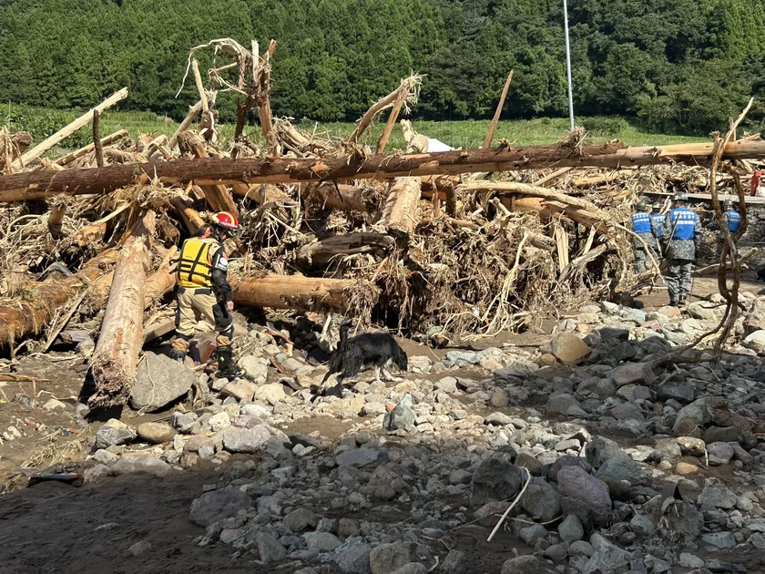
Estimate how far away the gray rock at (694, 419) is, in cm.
493.8
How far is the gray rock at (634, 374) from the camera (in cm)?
593.8
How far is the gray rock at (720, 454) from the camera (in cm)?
452.7
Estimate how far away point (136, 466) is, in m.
4.746
